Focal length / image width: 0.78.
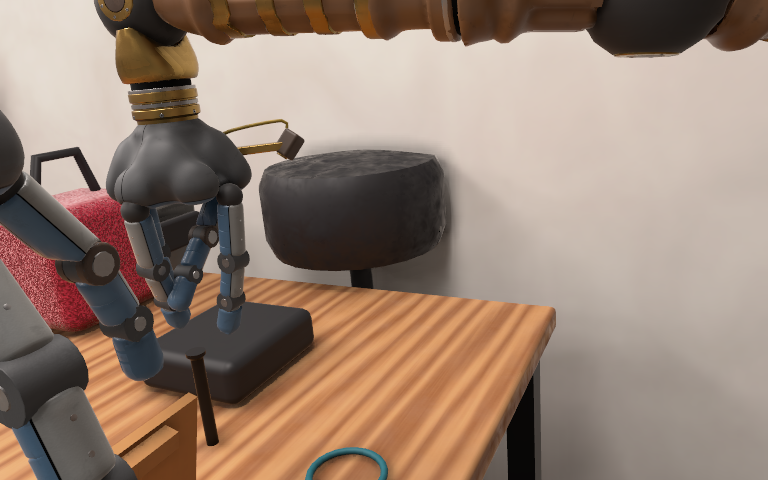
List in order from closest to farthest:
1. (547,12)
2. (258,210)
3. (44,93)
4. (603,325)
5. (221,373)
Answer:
1. (547,12)
2. (221,373)
3. (603,325)
4. (258,210)
5. (44,93)

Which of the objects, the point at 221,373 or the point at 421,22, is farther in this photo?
the point at 221,373

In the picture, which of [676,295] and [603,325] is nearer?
[676,295]

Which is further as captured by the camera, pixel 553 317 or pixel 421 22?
pixel 553 317

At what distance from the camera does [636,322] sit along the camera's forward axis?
144.5 centimetres

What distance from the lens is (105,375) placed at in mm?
1137

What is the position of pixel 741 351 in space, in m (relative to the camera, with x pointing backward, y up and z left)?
(-1.360, -0.251, -0.804)

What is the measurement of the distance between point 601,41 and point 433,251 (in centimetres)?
119.3

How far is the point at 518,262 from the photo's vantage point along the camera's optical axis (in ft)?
5.027

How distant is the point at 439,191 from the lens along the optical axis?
1.482 metres

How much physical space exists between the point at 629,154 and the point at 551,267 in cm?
32.8

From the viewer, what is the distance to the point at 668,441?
4.908ft

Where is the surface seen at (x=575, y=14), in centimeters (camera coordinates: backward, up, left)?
(-43.1, 16.1, -13.6)

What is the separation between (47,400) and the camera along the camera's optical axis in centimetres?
17.9

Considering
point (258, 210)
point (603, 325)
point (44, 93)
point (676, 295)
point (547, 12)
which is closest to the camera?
point (547, 12)

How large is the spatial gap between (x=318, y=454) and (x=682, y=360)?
3.214ft

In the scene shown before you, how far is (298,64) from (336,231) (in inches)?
21.68

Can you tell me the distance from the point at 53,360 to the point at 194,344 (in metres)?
0.905

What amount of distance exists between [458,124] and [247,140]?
0.662m

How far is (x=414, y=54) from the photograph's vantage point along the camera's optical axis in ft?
4.898

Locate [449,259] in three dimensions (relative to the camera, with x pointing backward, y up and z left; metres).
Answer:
(-1.616, -0.052, -0.175)

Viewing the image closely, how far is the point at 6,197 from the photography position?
0.848 feet

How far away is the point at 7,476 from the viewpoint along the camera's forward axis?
863mm
